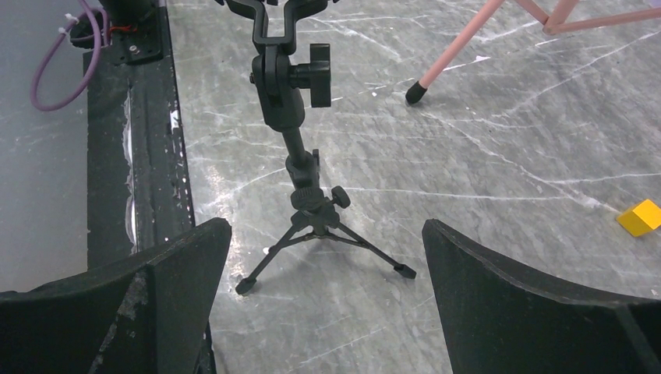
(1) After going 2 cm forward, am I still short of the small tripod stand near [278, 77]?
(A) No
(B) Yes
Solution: B
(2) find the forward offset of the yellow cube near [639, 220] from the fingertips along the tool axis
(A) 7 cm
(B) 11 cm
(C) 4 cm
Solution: B
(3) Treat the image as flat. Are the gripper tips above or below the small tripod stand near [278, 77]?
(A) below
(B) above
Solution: A
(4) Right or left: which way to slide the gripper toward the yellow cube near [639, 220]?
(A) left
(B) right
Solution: B
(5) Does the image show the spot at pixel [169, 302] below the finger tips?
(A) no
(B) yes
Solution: B
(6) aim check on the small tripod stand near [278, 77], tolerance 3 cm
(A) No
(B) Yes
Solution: A
